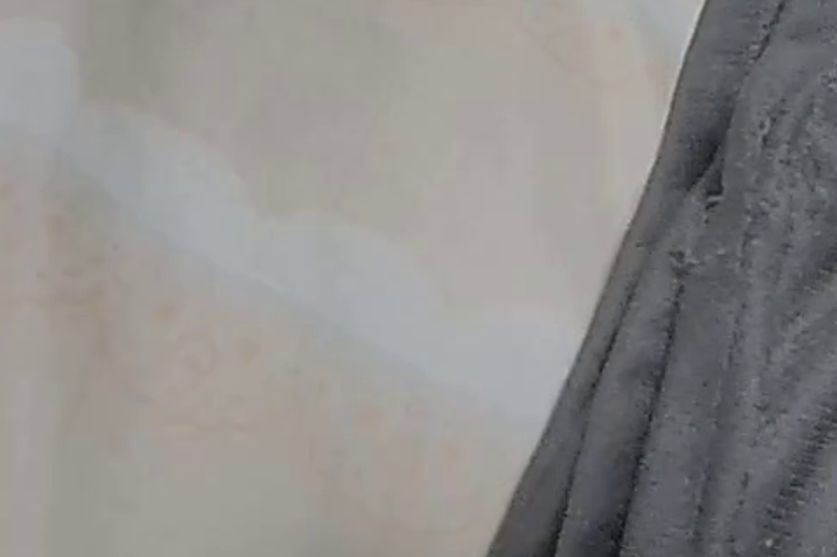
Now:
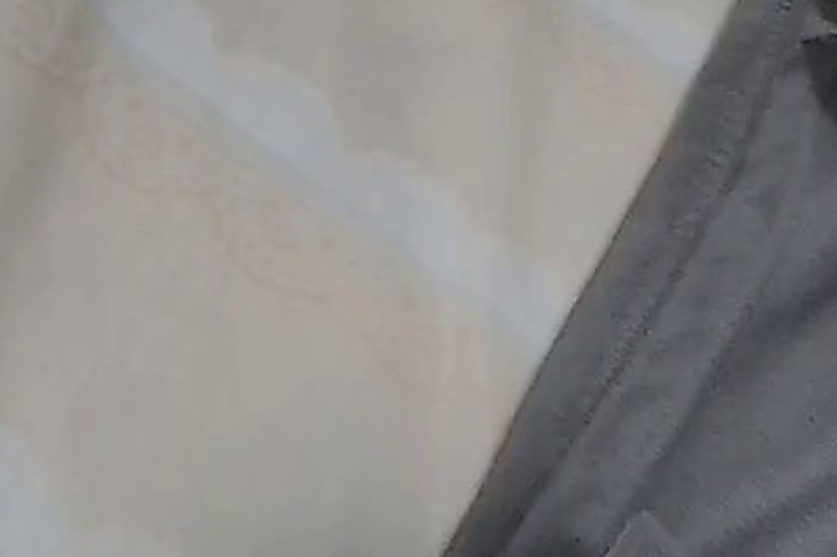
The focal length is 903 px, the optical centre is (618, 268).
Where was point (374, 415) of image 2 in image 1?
[546, 98]
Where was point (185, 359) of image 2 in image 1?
[354, 57]
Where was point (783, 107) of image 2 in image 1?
out of view
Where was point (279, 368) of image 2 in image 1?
[447, 61]
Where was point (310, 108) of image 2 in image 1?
out of view
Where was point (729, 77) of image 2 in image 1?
out of view
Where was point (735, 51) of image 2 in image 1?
out of view
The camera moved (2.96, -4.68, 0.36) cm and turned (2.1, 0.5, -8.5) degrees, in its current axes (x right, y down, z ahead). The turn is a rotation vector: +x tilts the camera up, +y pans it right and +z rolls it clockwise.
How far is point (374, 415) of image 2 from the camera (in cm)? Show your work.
Same point in image 1: (546, 98)
Lens distortion: small
Corrected for the turn = (546, 98) rotated by (-2.1, -0.5, 8.5) degrees = (562, 123)
Disparity in y = 123 - 415 = -292 px
Pixels from centre = 123 - 268 = -145 px
Depth = (focal length × move down - pixels from centre × move ahead) / disparity = (903 × (-4.68) - (-145) × 0.36) / (-292) = (-4226.04 - (-52.2)) / (-292) = -4173.84 / (-292) = 14.3 cm
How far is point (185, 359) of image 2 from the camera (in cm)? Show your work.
Same point in image 1: (354, 57)
Lens distortion: too large to triangulate
Depth ≈ 12.9 cm
